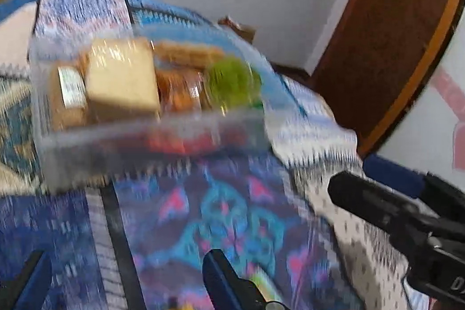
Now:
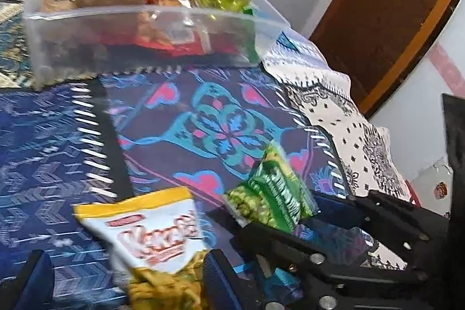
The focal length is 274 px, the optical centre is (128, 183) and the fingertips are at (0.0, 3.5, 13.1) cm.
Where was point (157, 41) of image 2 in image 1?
[167, 141]
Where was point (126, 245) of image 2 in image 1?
out of view
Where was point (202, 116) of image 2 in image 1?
[210, 225]
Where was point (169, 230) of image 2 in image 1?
out of view
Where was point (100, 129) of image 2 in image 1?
[115, 247]
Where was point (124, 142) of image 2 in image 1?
[138, 262]
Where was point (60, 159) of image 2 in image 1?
[80, 280]
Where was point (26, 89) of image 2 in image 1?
[42, 196]
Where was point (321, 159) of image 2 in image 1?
[320, 253]
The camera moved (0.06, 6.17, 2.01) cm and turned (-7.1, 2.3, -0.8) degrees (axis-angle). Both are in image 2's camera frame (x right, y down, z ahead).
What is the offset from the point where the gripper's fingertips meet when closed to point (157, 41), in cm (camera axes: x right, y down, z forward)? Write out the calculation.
Same point in image 1: (167, 141)
Lens distortion: too large to triangulate
Estimated depth ~ 21.4 cm
Right of the camera ~ 2.5 cm
Down from the camera ~ -12.4 cm
From the fingertips = (right, down, depth) - fingertips = (2.5, -12.4, 21.4) - (0.0, 3.5, 13.1) = (2.5, -15.9, 8.3) cm
If I closed now, would that point be between the fingertips? no
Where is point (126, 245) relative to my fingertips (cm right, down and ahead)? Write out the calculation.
Same point in image 1: out of view, so can't triangulate
Estimated depth ~ 12.1 cm
Right of the camera = (x - centre x) * depth / focal length = (126 - 128) * 12.1 / 274 = -0.1 cm
Down from the camera = (y - centre y) * depth / focal length = (245 - 183) * 12.1 / 274 = 2.7 cm
From the fingertips = (right, down, depth) - fingertips = (-0.1, 2.7, 12.1) - (0.0, 3.5, 13.1) = (-0.1, -0.8, -1.0) cm
If I closed now, would that point be between the fingertips? yes
